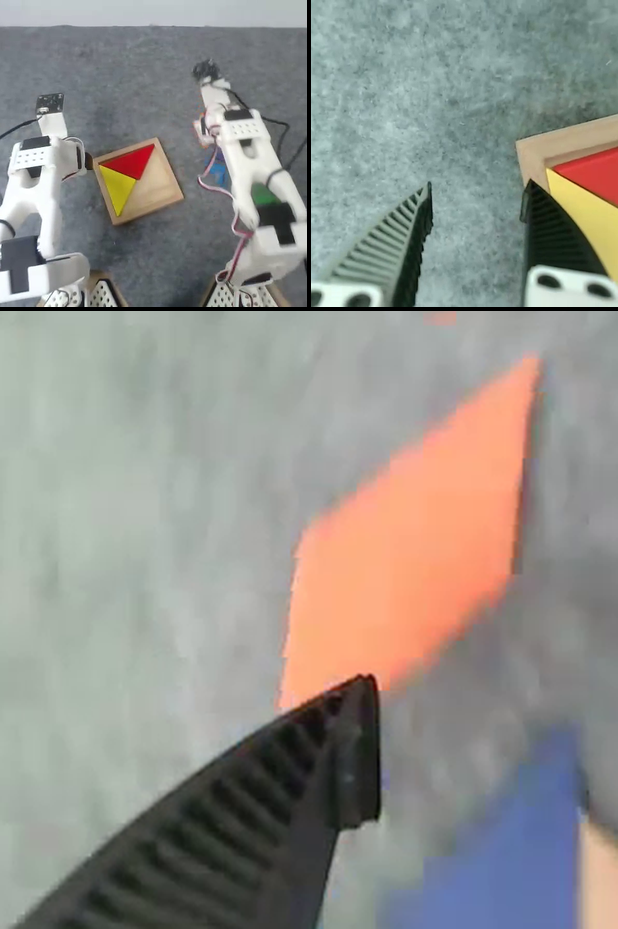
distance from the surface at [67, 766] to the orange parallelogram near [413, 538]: 6.8 centimeters.
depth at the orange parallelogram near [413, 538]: 15.0 centimeters.
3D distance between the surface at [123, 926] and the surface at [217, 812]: 1.6 centimeters.
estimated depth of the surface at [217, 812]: 10.1 centimeters.
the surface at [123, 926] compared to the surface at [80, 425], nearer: The surface at [123, 926].
